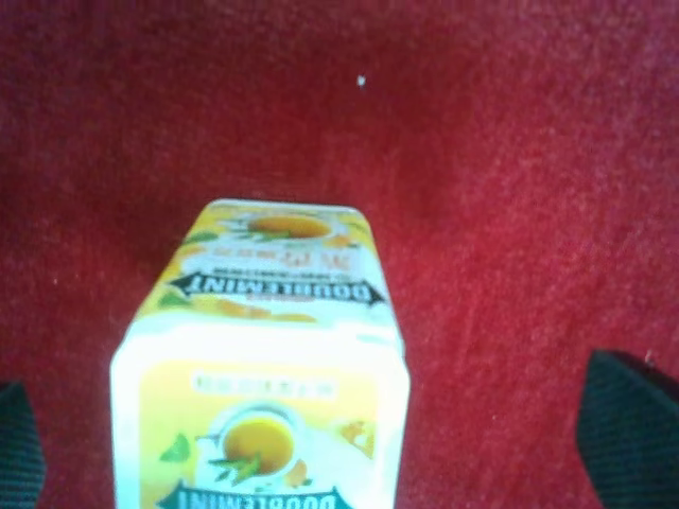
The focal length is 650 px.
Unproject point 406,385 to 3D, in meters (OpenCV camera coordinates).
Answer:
(0.009, 0.018, 0.098)

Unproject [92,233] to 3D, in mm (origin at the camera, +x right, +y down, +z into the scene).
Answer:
(-65, -9, 168)

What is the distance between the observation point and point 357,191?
168 millimetres

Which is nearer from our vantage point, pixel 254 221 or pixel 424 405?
pixel 254 221

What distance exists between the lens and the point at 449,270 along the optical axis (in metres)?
0.18

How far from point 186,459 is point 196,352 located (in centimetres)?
1.7

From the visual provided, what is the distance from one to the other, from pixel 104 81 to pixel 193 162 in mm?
27

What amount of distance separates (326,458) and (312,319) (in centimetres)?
2.1

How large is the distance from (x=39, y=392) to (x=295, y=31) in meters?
0.12

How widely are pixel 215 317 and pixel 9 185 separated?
97mm

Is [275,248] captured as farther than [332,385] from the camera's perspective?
Yes

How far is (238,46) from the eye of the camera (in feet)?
0.51

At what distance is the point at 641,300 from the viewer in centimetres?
18.1

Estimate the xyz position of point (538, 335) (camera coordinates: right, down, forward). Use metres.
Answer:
(0.054, 0.019, 0.184)

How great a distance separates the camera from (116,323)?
0.18 meters

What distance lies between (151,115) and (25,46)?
0.03m

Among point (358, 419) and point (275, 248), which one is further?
point (275, 248)

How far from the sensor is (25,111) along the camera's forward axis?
15.8 centimetres

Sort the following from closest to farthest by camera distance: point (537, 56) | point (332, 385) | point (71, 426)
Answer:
point (332, 385), point (537, 56), point (71, 426)

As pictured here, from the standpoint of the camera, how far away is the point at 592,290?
0.589 ft

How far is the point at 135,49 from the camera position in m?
0.15

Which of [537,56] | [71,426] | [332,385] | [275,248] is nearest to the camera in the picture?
[332,385]

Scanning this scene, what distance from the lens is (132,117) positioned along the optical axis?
15.9 cm
